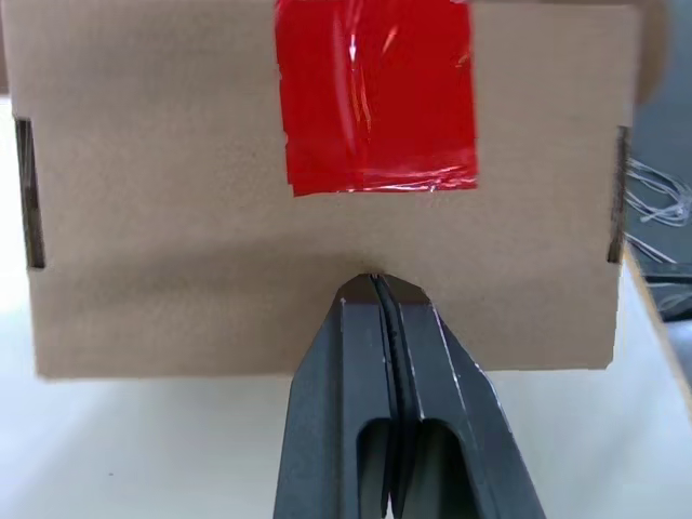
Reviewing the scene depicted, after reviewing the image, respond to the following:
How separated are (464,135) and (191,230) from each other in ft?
0.221

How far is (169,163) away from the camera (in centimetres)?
9.8

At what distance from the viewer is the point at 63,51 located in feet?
0.307

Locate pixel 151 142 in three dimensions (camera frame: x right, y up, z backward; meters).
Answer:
(-0.044, 0.027, -0.097)

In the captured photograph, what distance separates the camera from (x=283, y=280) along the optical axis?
10.1cm

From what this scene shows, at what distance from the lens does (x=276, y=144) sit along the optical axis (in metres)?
0.098

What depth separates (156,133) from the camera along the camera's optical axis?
0.097 m

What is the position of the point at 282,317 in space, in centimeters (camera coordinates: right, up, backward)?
(-1.5, -1.3, -10.2)

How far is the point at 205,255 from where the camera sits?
10.0 cm

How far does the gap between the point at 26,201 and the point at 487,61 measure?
112mm

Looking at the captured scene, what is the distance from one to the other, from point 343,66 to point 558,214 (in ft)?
0.204

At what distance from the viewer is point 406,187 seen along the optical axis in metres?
0.100

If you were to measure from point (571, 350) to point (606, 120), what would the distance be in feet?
0.189

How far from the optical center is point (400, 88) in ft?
0.314

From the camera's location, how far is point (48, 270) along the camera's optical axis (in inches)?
3.95

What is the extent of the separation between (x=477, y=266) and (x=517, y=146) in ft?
0.099

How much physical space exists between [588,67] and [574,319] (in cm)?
6.1

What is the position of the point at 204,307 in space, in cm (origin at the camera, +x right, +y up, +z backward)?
(-3.3, -1.1, -10.2)
